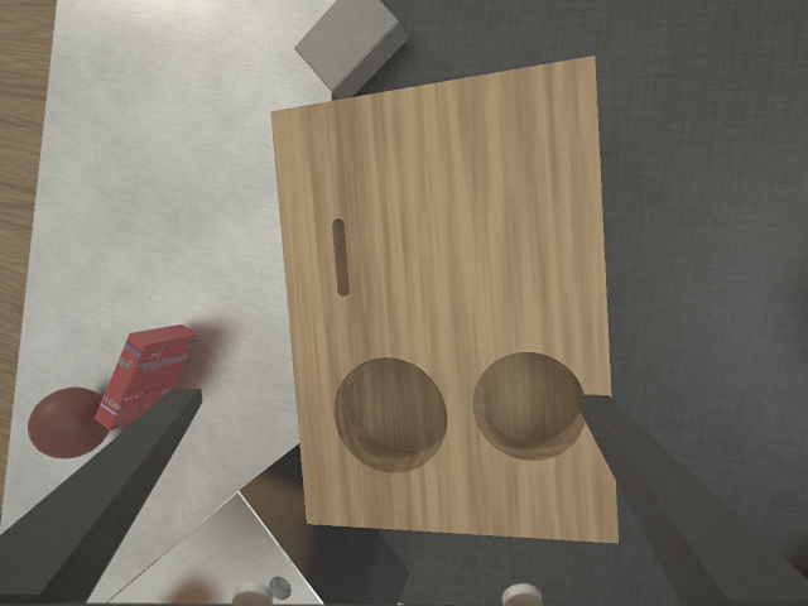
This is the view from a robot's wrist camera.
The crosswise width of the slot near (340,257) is 5 mm.
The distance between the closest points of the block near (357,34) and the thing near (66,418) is 213 mm.
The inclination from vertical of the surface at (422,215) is 90°.
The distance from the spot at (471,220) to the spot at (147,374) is 187 mm.
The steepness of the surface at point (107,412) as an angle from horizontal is 1°.
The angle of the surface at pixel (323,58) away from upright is 90°.
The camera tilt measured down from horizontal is 75°.
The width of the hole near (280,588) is 10 mm.
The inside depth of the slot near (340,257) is 5 mm.
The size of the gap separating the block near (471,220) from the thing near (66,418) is 144 mm.
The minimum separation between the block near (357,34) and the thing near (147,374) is 149 mm.
